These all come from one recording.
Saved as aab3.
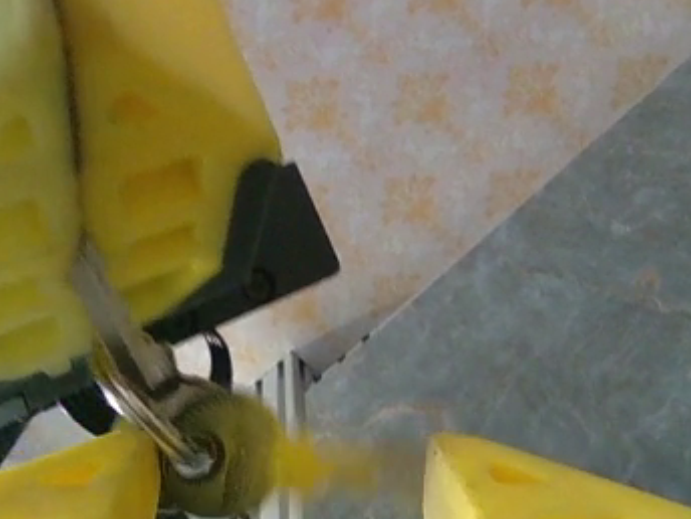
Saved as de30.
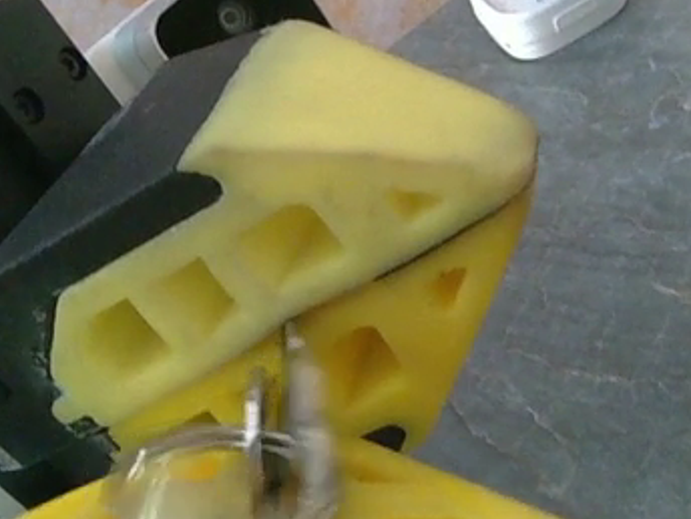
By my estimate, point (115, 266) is 3.5 inches from the camera.
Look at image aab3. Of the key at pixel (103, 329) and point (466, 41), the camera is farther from point (466, 41).
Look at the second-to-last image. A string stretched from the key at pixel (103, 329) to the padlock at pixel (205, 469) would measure 0.8 inches.
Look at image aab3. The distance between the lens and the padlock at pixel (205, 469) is 3.7 inches.
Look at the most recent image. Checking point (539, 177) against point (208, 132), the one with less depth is point (208, 132).
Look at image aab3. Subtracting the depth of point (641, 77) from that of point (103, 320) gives -22.9 inches.
